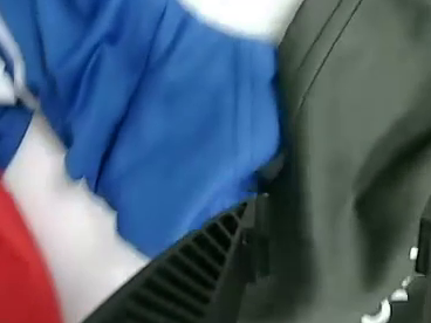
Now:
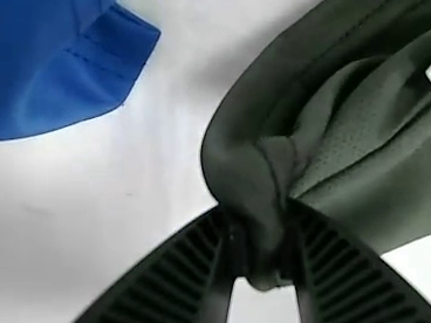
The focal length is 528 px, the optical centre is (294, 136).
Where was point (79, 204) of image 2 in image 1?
out of view
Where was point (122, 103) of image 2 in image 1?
hidden
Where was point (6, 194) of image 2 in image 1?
hidden
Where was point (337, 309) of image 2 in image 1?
on the gripper
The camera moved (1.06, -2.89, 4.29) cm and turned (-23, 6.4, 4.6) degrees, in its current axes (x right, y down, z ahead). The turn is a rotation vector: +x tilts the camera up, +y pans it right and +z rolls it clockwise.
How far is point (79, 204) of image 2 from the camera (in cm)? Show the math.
Match in image 1: out of view, so can't triangulate
Depth ≈ 18.6 cm
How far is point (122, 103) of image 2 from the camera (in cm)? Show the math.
Match in image 1: hidden, so can't triangulate
Depth ≈ 16.5 cm
